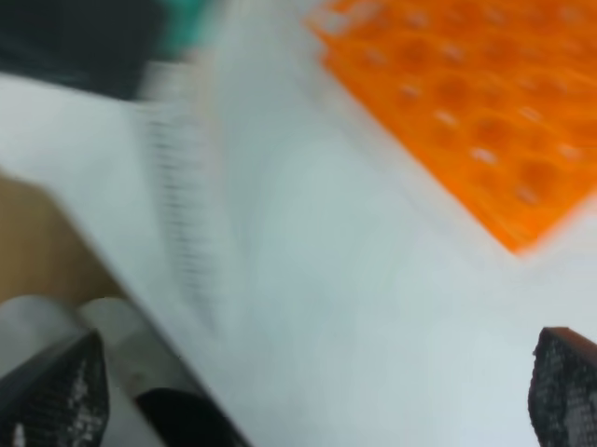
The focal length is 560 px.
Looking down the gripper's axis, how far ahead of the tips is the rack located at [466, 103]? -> 25.1 cm
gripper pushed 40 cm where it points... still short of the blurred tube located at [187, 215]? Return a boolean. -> false
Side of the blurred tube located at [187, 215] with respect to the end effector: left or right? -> left
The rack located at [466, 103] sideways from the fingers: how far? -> right 10.1 cm
